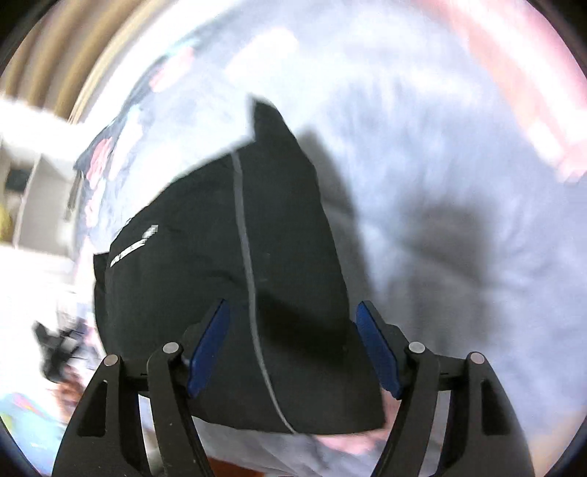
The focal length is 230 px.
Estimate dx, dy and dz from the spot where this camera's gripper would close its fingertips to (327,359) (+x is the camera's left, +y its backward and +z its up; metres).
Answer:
(-0.022, -0.011, -0.044)

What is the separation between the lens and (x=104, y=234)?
0.660m

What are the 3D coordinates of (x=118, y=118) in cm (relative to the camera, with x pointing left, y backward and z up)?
(86.2, -72.8, 61.4)

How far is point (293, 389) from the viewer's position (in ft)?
0.436

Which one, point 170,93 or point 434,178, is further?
point 170,93

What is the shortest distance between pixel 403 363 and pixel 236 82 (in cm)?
56.1

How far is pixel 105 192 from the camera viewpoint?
794 millimetres

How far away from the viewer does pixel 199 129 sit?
43.1 cm

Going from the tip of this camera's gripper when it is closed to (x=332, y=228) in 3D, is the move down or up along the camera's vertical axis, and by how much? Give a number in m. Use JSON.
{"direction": "up", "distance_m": 0.053}

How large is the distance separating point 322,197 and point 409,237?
0.349 ft

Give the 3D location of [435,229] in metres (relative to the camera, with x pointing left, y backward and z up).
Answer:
(-0.137, -0.187, 0.014)

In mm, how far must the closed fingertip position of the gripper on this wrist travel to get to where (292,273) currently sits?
36

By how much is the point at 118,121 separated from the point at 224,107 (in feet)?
2.806

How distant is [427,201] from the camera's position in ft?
0.640

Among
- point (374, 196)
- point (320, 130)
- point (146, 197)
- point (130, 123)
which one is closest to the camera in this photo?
point (374, 196)

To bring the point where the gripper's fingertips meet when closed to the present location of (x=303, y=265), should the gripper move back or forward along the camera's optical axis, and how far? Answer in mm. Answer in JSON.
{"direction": "forward", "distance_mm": 35}

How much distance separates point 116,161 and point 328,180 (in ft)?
3.357

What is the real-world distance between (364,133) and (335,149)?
0.043 m

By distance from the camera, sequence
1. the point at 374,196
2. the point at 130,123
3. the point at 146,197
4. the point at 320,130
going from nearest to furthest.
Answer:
the point at 374,196, the point at 320,130, the point at 146,197, the point at 130,123

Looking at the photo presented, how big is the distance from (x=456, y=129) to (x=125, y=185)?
2.914 feet

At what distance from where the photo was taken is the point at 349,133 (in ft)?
0.827

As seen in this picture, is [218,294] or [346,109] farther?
[346,109]

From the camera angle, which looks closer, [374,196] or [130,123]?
[374,196]

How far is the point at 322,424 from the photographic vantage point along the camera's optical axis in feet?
0.401

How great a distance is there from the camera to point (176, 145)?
471 millimetres

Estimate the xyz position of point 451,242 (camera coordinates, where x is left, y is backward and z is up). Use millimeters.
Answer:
(-150, -177, 1)

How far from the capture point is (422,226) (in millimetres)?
194
